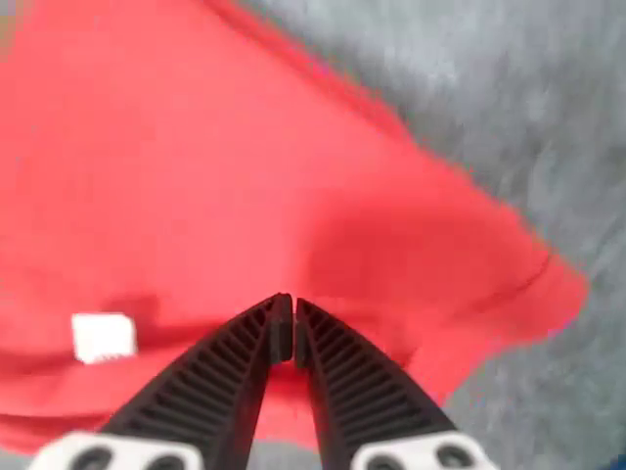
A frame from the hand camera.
The spot at pixel (57, 378) lies at roughly 174 mm from the camera.
distance from the small white sewn tag @ (103, 336) to the spot at pixel (312, 225) is roughly 89 mm
From the lens, the small white sewn tag @ (103, 336) is about 166 mm away.
The camera sees the spot at pixel (482, 145) at a depth of 150 mm.
